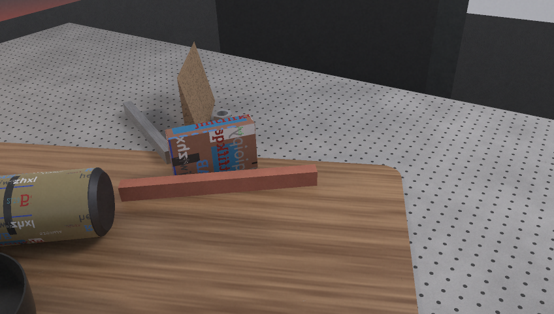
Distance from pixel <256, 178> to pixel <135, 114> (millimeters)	190 millimeters
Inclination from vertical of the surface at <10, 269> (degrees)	4 deg
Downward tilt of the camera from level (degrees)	32 deg
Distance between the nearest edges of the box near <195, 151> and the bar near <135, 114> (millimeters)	21 millimeters
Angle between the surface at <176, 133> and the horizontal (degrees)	0 deg
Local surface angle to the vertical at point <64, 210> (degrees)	27 deg
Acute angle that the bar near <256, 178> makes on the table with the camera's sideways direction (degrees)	5 deg
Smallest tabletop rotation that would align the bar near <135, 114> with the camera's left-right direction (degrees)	57 deg
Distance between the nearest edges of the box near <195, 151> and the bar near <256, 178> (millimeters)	4 millimeters
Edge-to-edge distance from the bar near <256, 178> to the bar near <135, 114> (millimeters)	42 millimeters
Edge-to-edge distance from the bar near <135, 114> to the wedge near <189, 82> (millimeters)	22 millimeters
